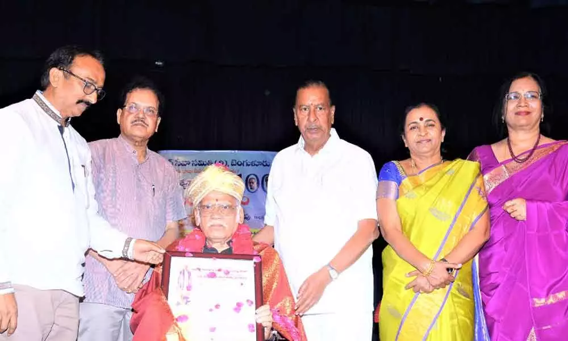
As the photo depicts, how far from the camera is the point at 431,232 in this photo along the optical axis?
10.0ft

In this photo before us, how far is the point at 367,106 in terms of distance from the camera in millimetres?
7156

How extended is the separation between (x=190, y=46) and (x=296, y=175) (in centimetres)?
355

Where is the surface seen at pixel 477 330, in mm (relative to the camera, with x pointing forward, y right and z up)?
(3107, 985, -815)

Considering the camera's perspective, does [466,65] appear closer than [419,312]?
No

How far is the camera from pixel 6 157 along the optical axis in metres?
2.33

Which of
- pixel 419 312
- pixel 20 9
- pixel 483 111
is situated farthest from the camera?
pixel 483 111

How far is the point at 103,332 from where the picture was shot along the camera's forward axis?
3.02 meters

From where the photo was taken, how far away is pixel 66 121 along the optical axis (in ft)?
8.89

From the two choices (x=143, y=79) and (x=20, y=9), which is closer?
(x=143, y=79)

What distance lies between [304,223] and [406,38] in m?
4.36

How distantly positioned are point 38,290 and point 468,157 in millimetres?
2355

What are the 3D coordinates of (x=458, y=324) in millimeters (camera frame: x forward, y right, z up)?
(2984, 852, -752)

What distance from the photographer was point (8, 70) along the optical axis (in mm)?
6215

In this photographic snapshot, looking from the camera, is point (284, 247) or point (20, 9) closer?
point (284, 247)

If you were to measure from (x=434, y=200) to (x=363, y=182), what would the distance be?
379 mm

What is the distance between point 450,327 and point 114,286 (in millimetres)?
1671

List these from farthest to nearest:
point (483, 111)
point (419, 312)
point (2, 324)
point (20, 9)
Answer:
point (483, 111), point (20, 9), point (419, 312), point (2, 324)

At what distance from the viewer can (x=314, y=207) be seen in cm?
320

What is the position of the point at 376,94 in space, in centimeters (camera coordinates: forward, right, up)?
(716, 108, 90)

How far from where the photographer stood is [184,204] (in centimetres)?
347

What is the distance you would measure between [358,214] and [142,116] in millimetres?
1238

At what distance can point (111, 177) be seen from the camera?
3156 millimetres
